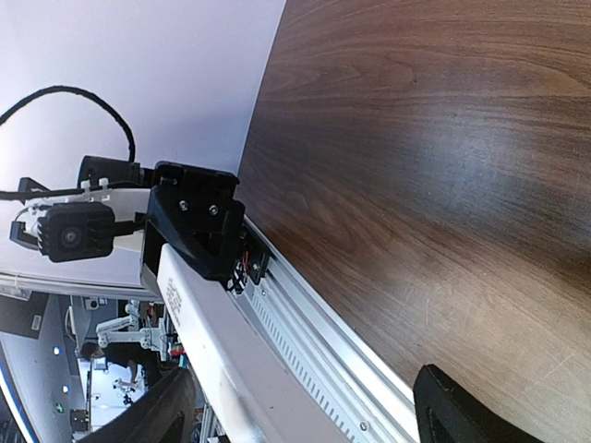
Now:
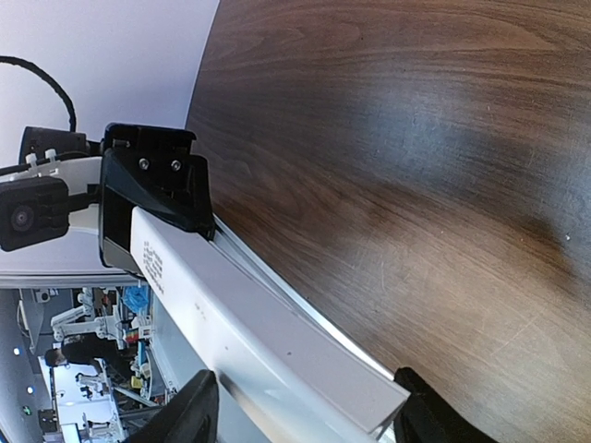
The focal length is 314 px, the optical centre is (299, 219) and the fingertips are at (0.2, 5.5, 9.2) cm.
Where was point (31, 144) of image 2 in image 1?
[89, 172]
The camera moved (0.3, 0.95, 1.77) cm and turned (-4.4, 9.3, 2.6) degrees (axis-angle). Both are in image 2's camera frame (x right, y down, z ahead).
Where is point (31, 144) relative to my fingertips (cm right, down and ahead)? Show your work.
In image 1: (89, 172)
Lens distortion: too large to triangulate
Depth ≈ 17.6 cm
Right of the camera ≈ -20.8 cm
Down from the camera ≈ -5.8 cm
From the fingertips = (right, down, depth) - fingertips = (-20.8, -5.8, 17.6) - (0.2, 5.5, 9.2) = (-21.0, -11.3, 8.4) cm
Between the fingers? no
